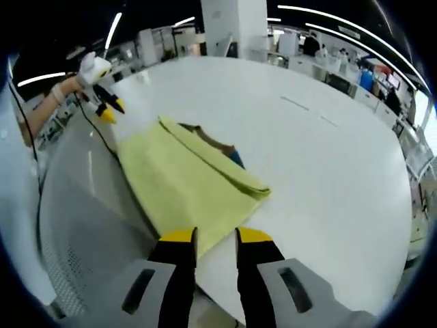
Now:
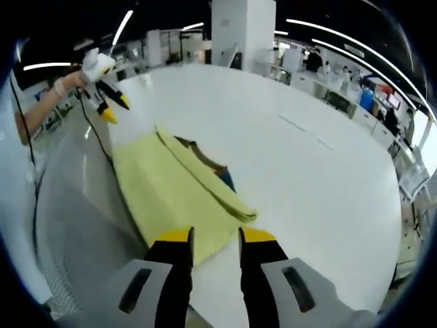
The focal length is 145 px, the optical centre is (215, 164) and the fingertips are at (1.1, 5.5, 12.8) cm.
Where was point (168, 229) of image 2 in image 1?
[175, 224]
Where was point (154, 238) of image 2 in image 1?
[165, 224]
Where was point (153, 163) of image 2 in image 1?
[159, 151]
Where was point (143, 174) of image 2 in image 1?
[150, 163]
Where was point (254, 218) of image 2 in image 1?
[267, 192]
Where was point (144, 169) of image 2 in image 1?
[150, 158]
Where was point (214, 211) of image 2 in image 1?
[225, 190]
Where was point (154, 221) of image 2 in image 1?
[164, 207]
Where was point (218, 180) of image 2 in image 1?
[227, 159]
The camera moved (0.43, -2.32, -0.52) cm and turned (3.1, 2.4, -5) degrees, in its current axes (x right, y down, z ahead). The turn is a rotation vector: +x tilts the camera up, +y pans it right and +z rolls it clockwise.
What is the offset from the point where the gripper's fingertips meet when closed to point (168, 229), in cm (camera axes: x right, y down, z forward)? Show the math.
Match in image 1: (175, 224)
Lens distortion: too large to triangulate
Estimated depth ≈ 20.6 cm
Right of the camera ≈ -7.5 cm
Down from the camera ≈ 10.3 cm
From the fingertips = (right, down, depth) − fingertips = (-7.5, 10.3, 20.6) − (1.1, 5.5, 12.8) = (-8.6, 4.8, 7.8) cm
Is that point where the fingertips would close? no
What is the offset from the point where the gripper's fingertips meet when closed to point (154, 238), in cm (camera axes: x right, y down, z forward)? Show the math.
Match in image 1: (165, 224)
Lens distortion: too large to triangulate
Estimated depth ≈ 19.7 cm
Right of the camera ≈ -9.8 cm
Down from the camera ≈ 11.7 cm
From the fingertips = (right, down, depth) − fingertips = (-9.8, 11.7, 19.7) − (1.1, 5.5, 12.8) = (-10.9, 6.2, 6.9) cm
Is that point where the fingertips would close? no
